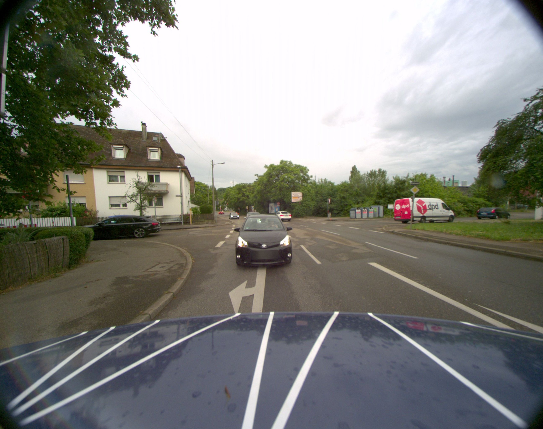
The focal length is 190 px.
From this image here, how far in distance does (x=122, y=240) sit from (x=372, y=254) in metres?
14.4

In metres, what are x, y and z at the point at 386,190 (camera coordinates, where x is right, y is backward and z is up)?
(20.19, -33.71, 4.65)

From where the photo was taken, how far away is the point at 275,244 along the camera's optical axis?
208 inches

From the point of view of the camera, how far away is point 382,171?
125 ft

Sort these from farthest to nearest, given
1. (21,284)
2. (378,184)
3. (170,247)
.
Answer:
(378,184)
(170,247)
(21,284)

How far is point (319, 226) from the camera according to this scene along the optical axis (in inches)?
747

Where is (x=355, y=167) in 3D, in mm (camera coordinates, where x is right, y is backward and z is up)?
(23579, -54013, 13817)

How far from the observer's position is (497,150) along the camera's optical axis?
11395mm

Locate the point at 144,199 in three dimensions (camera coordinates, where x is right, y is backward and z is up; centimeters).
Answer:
(-1329, -1983, 181)

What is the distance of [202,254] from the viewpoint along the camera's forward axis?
7.93 m

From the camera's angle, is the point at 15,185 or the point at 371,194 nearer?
the point at 15,185

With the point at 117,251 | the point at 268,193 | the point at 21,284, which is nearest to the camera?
the point at 21,284

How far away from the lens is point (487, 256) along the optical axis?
6.89 meters

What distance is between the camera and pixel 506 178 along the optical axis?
1071 centimetres

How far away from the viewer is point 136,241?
1183cm

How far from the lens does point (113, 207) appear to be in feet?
71.3

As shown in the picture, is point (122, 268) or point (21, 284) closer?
point (21, 284)

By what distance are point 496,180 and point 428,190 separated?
67.2ft

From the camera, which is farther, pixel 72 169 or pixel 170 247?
pixel 170 247

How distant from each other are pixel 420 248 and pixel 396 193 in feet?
95.1

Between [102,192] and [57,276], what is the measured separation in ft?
71.3

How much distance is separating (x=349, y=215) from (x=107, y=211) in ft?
119

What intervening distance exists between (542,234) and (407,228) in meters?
6.19
